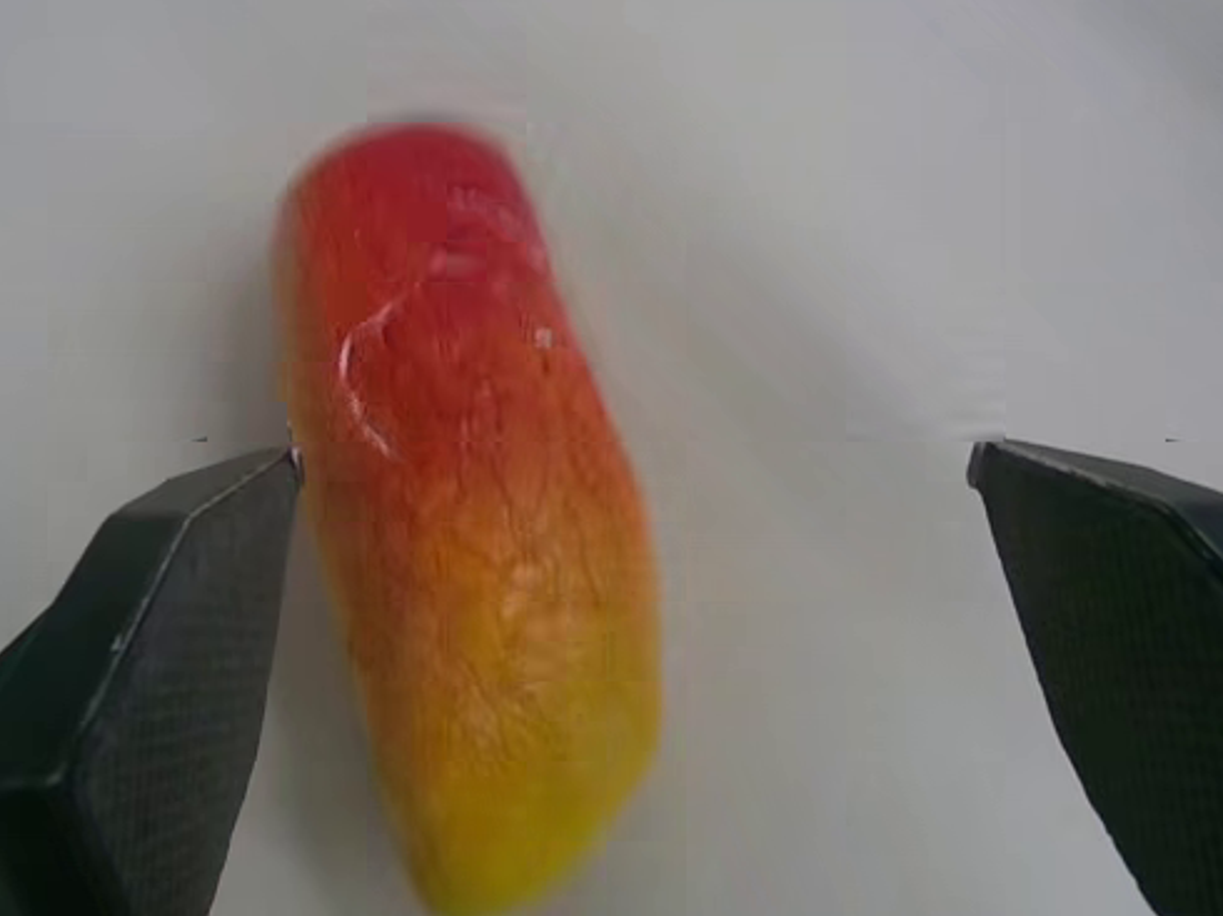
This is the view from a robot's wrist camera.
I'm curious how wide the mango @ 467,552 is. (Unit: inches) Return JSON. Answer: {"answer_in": 1.9}
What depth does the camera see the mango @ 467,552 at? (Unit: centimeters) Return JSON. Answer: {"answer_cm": 13.0}
